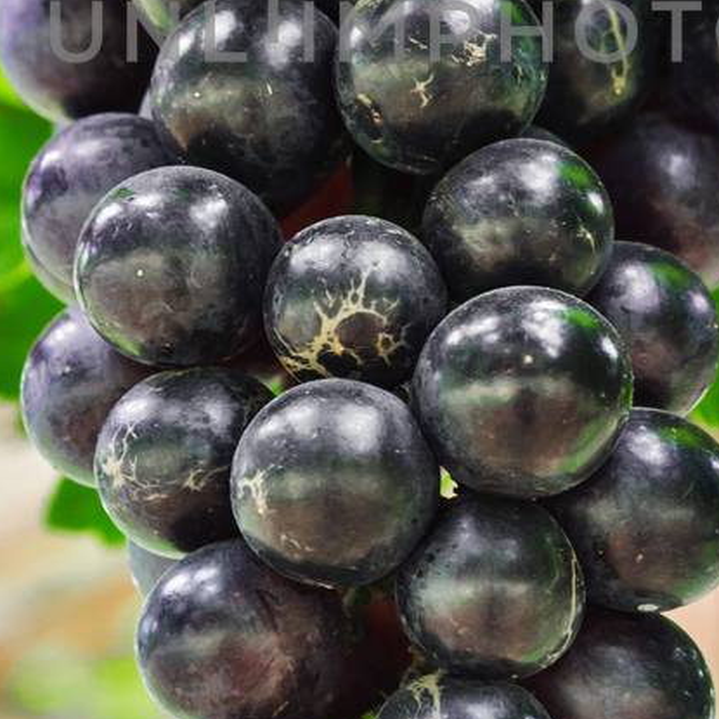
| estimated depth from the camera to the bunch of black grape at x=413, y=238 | 0.38 m |
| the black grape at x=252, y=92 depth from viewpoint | 0.39 m |
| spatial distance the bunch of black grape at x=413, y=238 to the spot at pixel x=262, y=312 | 0.02 m |
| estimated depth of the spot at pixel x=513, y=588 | 0.36 m |
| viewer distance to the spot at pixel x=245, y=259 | 0.38 m |
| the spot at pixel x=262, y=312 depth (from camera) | 0.39 m |
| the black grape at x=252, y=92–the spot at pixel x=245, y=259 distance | 0.02 m |
